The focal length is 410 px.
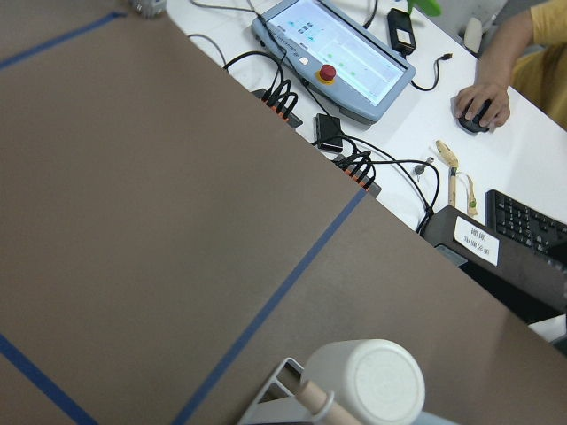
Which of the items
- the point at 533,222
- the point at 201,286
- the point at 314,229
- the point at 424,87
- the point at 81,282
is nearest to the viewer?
the point at 81,282

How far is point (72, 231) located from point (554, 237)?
808 mm

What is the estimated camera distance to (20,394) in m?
0.327

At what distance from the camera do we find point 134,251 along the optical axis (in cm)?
41.1

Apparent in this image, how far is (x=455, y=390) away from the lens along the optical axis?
1.511ft

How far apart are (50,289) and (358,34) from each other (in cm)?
73.7

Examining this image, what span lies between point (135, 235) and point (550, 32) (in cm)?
110.6

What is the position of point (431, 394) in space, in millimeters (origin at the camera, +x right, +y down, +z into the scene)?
(162, 201, 449)

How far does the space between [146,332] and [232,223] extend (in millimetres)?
146

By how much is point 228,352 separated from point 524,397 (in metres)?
0.363

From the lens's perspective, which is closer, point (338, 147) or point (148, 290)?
point (148, 290)

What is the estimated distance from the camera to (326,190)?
531 millimetres

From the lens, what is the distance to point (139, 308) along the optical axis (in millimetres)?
388

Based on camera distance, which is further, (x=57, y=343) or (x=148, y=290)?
(x=148, y=290)

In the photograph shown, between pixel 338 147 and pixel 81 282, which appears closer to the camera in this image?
pixel 81 282

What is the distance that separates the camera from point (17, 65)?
18.19 inches

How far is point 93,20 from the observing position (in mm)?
527

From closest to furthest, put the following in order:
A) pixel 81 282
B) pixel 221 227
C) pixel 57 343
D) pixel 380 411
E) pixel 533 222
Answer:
pixel 380 411 → pixel 57 343 → pixel 81 282 → pixel 221 227 → pixel 533 222

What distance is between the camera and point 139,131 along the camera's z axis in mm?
477

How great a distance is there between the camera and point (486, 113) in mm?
852

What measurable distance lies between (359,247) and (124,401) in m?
0.302

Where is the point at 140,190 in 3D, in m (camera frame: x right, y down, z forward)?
(-0.156, -0.022, 0.443)

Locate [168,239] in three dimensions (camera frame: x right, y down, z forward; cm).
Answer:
(-12.1, 3.0, 42.9)
